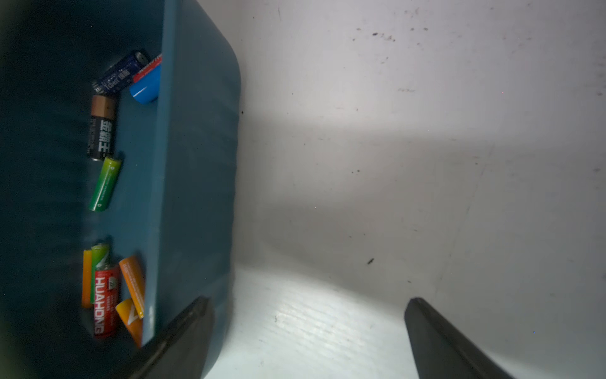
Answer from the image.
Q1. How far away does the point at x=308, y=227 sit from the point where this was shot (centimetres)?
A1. 12.9

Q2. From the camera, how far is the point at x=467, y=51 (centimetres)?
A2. 10.8

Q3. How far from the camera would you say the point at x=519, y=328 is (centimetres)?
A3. 9.9

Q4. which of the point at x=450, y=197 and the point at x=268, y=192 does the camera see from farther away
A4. point at x=268, y=192

